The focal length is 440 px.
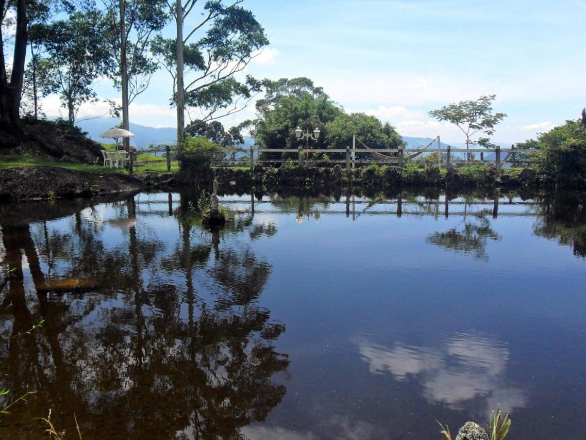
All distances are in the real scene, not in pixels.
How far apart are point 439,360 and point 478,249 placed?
206 inches

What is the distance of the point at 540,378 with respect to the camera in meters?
4.06

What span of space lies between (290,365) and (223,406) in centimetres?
85

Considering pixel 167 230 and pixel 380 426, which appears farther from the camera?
pixel 167 230

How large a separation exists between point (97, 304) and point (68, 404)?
233cm

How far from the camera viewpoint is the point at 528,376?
410 centimetres

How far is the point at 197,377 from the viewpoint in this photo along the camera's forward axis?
13.3 ft

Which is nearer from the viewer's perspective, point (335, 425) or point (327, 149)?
point (335, 425)

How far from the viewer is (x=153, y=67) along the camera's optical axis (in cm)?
3169

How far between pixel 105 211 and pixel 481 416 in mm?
12864

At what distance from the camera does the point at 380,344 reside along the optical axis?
15.5 ft

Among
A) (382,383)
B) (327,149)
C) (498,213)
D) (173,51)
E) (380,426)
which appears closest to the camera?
(380,426)

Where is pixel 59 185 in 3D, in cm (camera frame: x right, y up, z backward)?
(-886, 129, -1693)

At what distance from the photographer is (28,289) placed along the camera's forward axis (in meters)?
6.40

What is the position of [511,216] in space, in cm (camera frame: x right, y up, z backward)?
(660, 11, -1342)

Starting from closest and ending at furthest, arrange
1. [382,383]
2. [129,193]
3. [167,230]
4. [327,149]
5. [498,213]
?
[382,383] → [167,230] → [498,213] → [129,193] → [327,149]

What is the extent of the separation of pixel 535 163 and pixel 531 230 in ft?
45.1

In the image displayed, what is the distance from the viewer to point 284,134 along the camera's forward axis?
29.8 metres

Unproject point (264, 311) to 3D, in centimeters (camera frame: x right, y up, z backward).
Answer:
(-36, -116, -561)

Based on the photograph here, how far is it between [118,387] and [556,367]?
13.4ft

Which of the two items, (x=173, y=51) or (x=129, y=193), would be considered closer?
(x=129, y=193)

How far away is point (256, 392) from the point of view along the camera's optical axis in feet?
12.7

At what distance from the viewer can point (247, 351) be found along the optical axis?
4.58m
